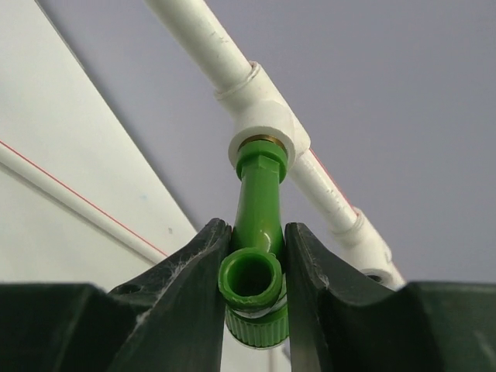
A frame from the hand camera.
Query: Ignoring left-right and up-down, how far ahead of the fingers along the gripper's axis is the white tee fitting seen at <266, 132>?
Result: 5.3 centimetres
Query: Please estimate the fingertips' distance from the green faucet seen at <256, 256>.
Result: 3.9 centimetres
